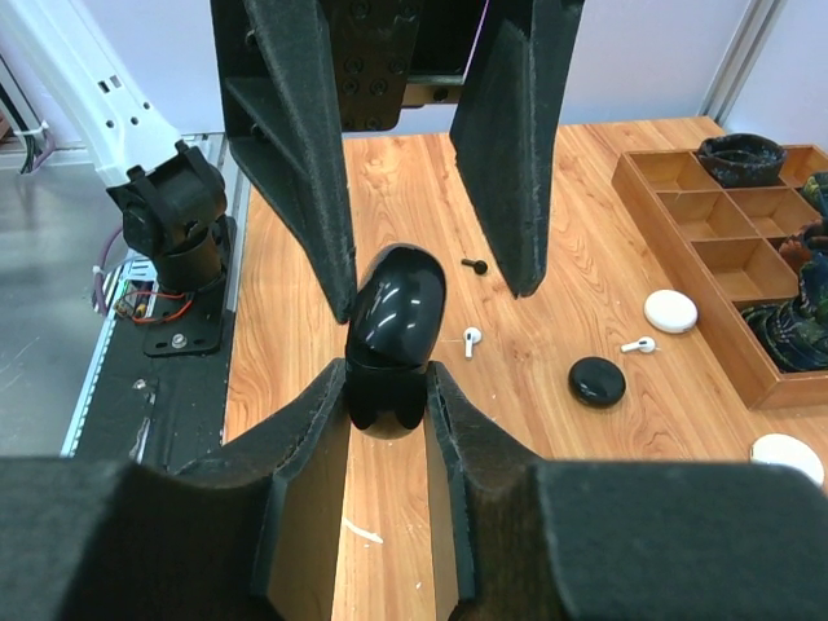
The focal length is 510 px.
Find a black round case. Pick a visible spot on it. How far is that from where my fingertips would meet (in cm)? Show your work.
Where the fingertips would meet: pixel (388, 373), depth ≈ 14.9 cm
Black round case: pixel (598, 381), depth ≈ 44.0 cm
Forward = object depth − fingertip depth = 44.0 − 14.9 = 29.1 cm
Right of the fingertips ≈ 17.1 cm
Down from the fingertips ≈ 4.5 cm
Total distance = √(forward² + right² + down²) = √(29.1² + 17.1² + 4.5²) = 34.1 cm
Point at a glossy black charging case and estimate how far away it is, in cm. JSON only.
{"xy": [395, 331], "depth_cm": 11.7}
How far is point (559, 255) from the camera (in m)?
0.576
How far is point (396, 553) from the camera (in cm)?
36.3
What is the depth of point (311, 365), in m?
0.472
